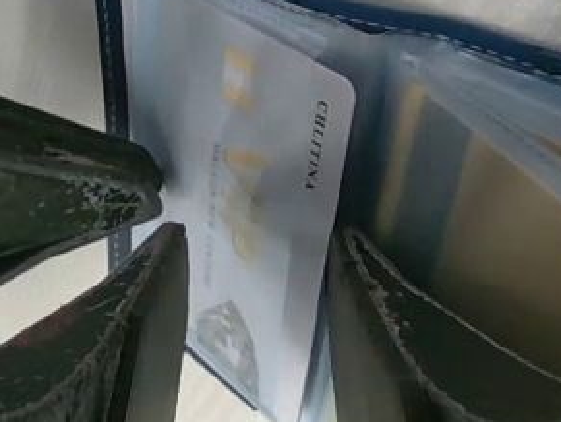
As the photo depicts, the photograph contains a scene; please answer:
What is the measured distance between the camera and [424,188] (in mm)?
127

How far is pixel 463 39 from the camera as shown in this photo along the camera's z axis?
12.2 cm

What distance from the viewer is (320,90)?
5.09 inches

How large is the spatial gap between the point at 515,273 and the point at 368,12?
51 mm

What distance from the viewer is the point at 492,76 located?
0.12m

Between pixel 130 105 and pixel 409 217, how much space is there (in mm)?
77

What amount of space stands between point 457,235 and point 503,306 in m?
0.01

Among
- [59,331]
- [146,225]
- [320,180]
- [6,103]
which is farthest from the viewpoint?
[146,225]

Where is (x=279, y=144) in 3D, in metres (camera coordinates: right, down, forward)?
(0.000, -0.013, 0.141)

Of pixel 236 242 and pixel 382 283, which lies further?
pixel 236 242

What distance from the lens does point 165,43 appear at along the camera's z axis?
15.8cm

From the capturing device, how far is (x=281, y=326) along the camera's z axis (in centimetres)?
16.1

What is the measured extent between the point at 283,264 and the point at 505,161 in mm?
54

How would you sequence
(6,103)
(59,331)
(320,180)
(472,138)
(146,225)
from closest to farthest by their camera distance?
1. (59,331)
2. (472,138)
3. (320,180)
4. (6,103)
5. (146,225)

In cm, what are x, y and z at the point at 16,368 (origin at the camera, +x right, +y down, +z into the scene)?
(-2.7, 1.6, 8.0)

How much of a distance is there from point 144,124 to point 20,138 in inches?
1.19

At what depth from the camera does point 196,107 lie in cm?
15.5

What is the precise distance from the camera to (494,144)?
0.377 ft

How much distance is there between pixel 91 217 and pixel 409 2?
82 millimetres

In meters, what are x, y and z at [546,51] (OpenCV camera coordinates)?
(0.041, -0.024, 0.114)

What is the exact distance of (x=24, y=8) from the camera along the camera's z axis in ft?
0.66

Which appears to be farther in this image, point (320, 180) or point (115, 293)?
point (320, 180)

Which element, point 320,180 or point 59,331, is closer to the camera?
point 59,331
